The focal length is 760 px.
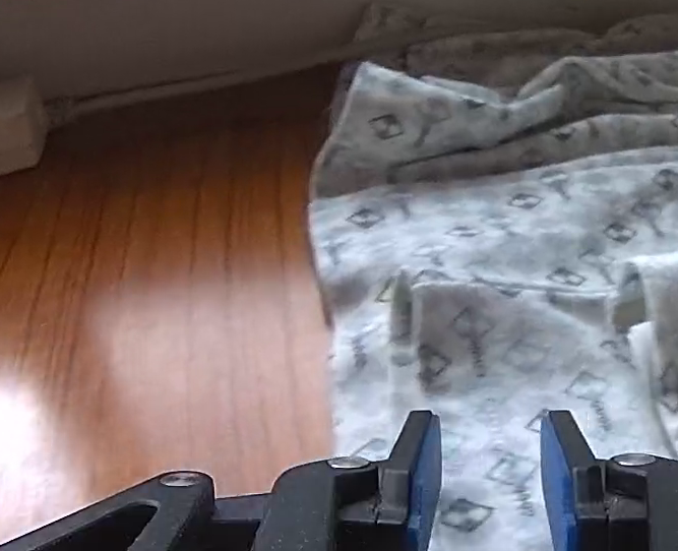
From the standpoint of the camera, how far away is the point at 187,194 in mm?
297

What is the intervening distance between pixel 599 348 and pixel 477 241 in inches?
2.14

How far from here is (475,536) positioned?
158mm

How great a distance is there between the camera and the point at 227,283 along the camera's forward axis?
249 mm

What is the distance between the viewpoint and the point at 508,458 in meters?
0.17

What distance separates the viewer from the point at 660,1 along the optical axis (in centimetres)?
39.6

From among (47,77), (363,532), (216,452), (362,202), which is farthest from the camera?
(47,77)

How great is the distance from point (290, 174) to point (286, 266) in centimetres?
6.1

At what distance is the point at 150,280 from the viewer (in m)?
0.25

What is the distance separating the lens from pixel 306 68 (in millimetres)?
382

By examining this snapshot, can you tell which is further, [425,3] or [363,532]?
[425,3]

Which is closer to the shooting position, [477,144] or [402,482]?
[402,482]

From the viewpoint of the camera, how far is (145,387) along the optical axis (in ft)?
0.70

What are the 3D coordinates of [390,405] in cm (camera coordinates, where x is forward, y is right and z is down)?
(19.2, 1.3, 3.3)

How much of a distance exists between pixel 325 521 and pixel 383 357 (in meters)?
0.12

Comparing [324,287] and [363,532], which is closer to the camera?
[363,532]

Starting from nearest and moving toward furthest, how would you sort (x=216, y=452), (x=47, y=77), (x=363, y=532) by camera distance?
(x=363, y=532)
(x=216, y=452)
(x=47, y=77)

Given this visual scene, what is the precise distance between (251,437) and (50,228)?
143 millimetres

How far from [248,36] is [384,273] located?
8.14 inches

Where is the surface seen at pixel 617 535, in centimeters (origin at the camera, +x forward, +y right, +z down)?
(9.0, 3.5, 3.4)

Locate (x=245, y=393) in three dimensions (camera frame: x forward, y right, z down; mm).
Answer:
(207, -26, 32)

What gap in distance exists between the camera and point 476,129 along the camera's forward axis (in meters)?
0.27
